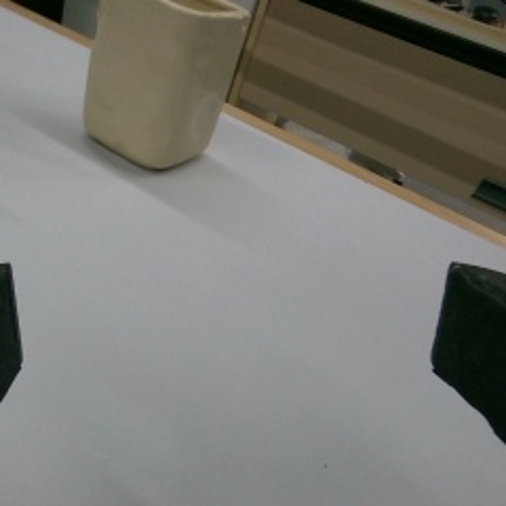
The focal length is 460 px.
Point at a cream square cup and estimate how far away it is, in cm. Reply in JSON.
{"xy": [163, 81], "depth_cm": 27.7}
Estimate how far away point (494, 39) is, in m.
1.072
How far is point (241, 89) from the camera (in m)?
1.515
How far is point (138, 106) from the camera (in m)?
0.294
